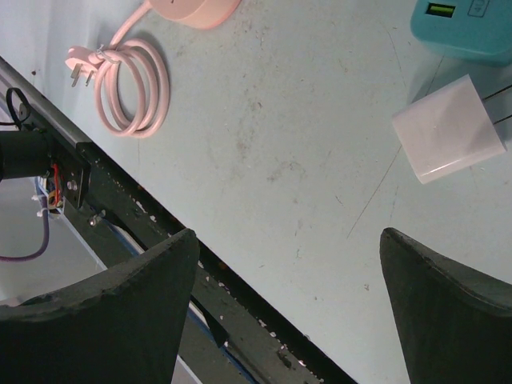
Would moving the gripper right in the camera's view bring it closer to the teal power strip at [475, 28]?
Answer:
yes
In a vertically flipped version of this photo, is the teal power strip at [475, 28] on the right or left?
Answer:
right
